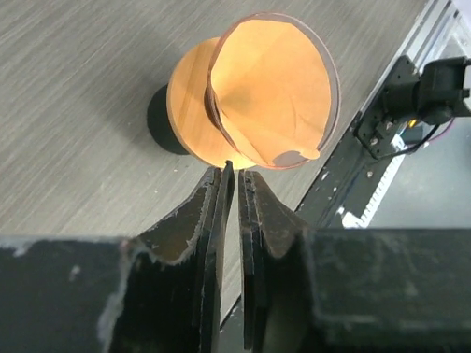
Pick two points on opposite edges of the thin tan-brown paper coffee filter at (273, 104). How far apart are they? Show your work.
True span: about 9.9 cm
Edges: (257, 20), (283, 153)
Apparent span = sqrt((283 - 257)^2 + (153 - 20)^2) = 136 px
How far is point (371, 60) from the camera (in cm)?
63.1
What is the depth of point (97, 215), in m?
0.399
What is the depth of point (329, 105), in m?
0.295
